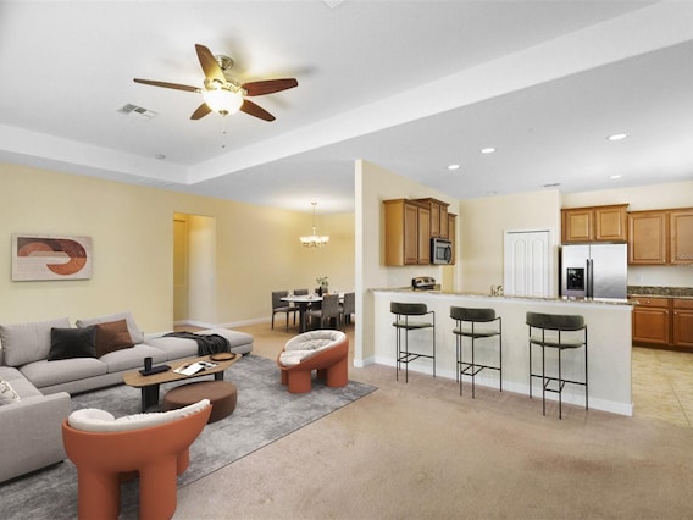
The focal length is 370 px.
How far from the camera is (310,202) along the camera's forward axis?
8136 mm

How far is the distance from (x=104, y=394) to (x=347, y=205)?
608 centimetres

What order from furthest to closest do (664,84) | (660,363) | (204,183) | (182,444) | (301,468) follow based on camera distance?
(204,183)
(660,363)
(664,84)
(301,468)
(182,444)

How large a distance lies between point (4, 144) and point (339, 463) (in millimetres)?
5304

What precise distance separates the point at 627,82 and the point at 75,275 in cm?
700

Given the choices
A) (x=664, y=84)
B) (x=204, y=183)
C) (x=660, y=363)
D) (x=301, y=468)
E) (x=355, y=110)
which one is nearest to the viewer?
(x=301, y=468)

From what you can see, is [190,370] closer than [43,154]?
Yes

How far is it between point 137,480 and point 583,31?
446 cm

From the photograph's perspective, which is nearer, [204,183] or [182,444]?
[182,444]

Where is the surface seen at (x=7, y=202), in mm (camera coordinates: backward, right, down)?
(-4877, -4649, -797)

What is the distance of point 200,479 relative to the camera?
93.0 inches

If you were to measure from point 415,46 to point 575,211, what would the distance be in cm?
522

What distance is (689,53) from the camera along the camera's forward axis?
8.70 ft

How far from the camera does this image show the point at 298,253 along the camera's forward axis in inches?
376

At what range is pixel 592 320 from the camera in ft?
12.1

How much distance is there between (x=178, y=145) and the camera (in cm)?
519

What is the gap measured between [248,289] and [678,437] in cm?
721

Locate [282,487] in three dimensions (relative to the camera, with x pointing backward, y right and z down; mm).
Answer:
(-2319, -407, 1435)

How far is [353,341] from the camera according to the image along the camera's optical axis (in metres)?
6.35

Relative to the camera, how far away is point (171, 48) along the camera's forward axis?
9.58 feet

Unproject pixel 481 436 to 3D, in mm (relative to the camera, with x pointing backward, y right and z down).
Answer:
(-3026, 1079, 1416)

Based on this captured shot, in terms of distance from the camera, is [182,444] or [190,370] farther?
[190,370]

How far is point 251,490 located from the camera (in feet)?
7.50
